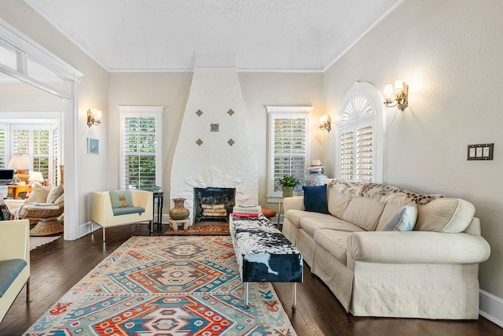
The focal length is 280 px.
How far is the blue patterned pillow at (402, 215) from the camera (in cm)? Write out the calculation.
Opposite edges: (382, 230), (415, 204)
True size ≈ 37.4 cm
Apparent size = sqrt((415 - 382)^2 + (230 - 204)^2) = 42 px
Depth = focal length * true size / apparent size = 280 * 37.4 / 42 = 249.3 cm
